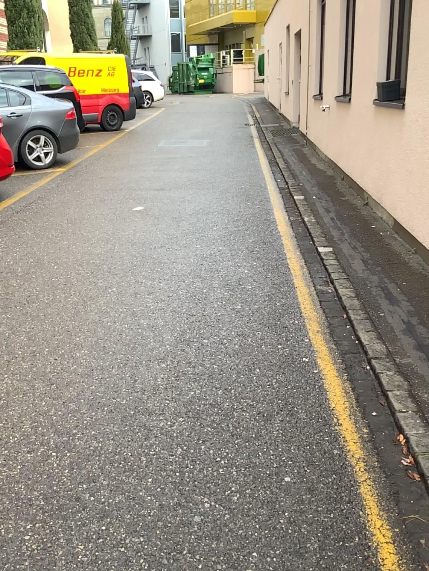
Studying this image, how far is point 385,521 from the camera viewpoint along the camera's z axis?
2.16 metres

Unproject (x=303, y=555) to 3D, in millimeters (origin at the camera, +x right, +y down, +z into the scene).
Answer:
(296, 902, 2010)

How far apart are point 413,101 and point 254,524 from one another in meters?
3.60

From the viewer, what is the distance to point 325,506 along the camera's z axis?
2.23 m

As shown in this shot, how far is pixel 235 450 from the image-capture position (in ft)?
8.40

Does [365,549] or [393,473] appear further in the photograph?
[393,473]

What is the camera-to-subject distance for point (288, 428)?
8.94 feet

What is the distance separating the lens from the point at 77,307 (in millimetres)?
4087

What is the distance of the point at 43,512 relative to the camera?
7.16 ft

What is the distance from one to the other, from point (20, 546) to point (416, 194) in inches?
152

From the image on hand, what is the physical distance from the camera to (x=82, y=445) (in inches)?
102

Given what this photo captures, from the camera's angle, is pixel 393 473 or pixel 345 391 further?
pixel 345 391

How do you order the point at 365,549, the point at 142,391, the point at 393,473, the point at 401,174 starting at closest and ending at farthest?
the point at 365,549 → the point at 393,473 → the point at 142,391 → the point at 401,174

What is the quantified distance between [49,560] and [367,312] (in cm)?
258

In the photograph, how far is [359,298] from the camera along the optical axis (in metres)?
4.14

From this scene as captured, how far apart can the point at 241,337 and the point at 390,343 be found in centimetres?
87

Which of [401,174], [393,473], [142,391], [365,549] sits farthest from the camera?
[401,174]

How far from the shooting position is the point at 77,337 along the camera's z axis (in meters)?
3.62

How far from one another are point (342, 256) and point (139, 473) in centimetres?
310

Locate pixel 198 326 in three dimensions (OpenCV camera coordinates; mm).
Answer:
(-100, 261, 3787)

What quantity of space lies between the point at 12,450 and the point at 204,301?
1925 millimetres

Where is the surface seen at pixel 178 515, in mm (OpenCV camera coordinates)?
(-130, 839, 2180)
